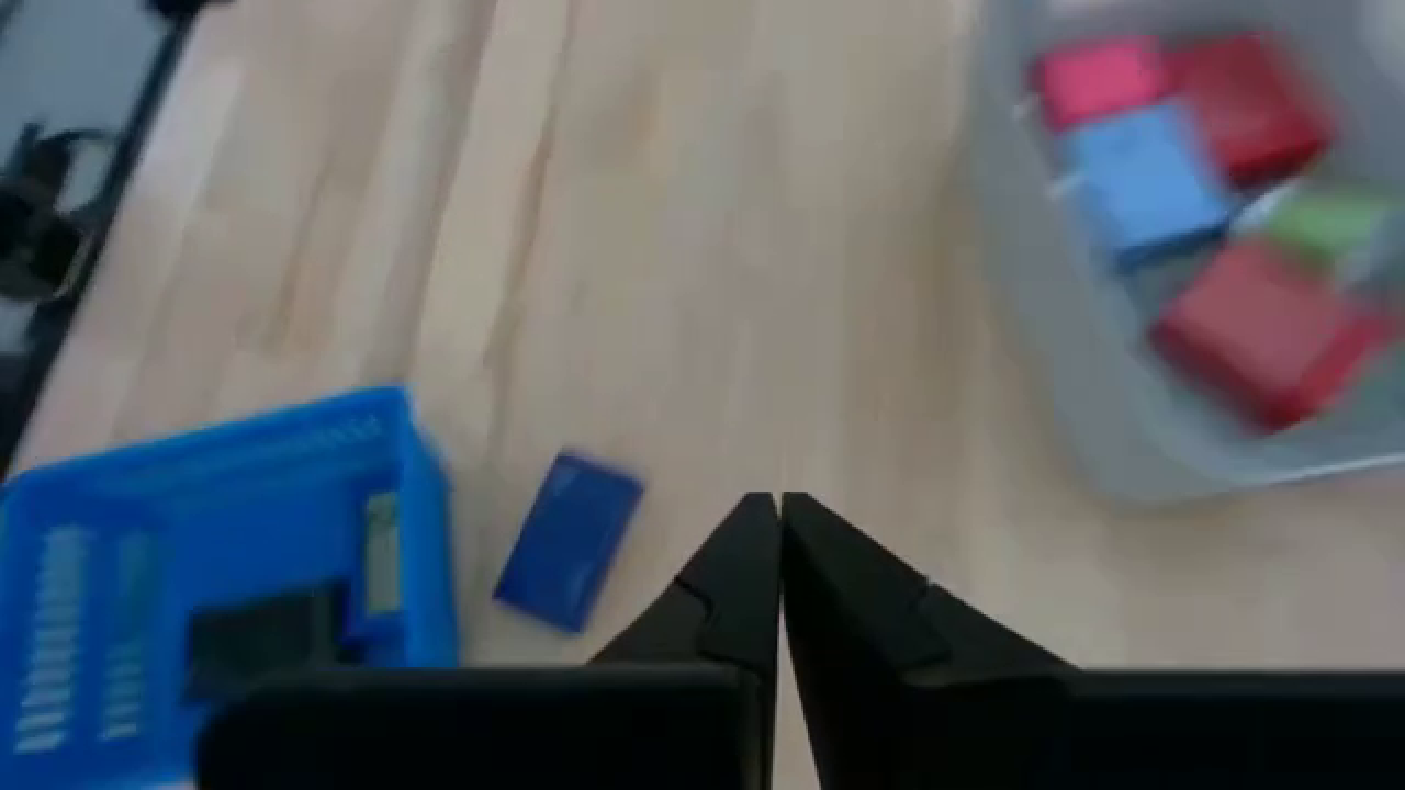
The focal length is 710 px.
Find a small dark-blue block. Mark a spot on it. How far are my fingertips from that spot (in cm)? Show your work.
Where the fingertips would meet: pixel (774, 522), depth ~ 10.9 cm
Small dark-blue block: pixel (587, 497), depth ~ 26.2 cm
Ahead = object depth - fingertip depth = 26.2 - 10.9 = 15.3 cm
Right of the fingertips ~ -5.4 cm
Down from the fingertips ~ 1.7 cm
Distance = sqrt(ahead**2 + right**2 + down**2) = sqrt(15.3**2 + (-5.4)**2 + 1.7**2) = 16.3 cm
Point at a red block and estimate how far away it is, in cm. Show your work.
Position in the image: (1269, 339)
Edges: (1227, 395), (1310, 279)
Apparent span = sqrt((1310 - 1227)**2 + (395 - 279)**2) = 143 px
True span ~ 4.7 cm
Depth = focal length * true span / apparent span = 710 * 4.7 / 143 = 23.3 cm
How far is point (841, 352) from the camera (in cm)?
28.7
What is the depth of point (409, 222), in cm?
33.9
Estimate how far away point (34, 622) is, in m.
0.245
